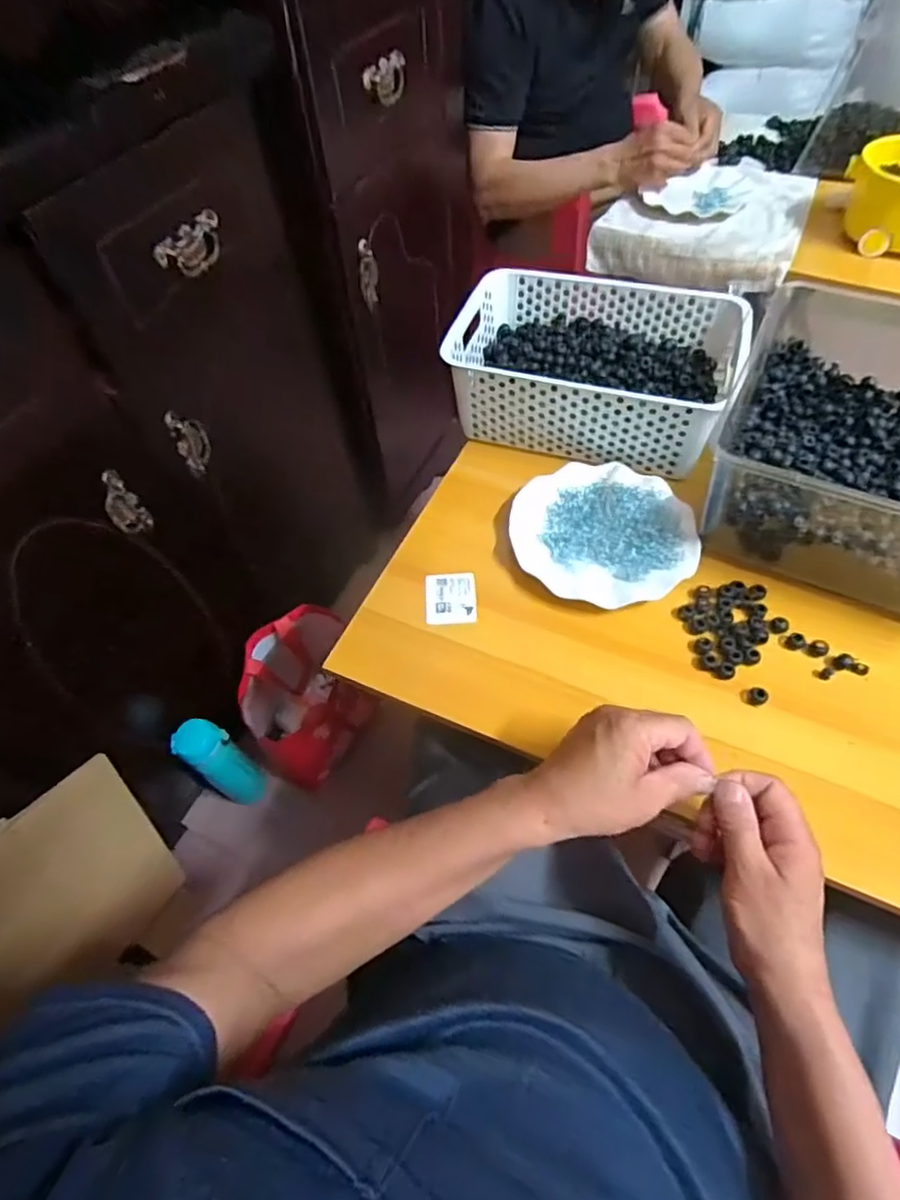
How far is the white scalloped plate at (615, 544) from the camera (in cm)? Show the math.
Edge pixels: (508, 539), (700, 539)
Physical size ≈ 19.9 cm
Apparent size = 700 - 508 = 192 px
Focal length ≈ 600 px
Distance = focal length · physical size / apparent size = 600 · 19.9 / 192 = 62.2 cm
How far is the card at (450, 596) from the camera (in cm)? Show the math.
Edge pixels: (450, 573), (450, 625)
Physical size ≈ 5.2 cm
Apparent size = 625 - 573 = 52 px
Distance = focal length · physical size / apparent size = 600 · 5.2 / 52 = 60.0 cm
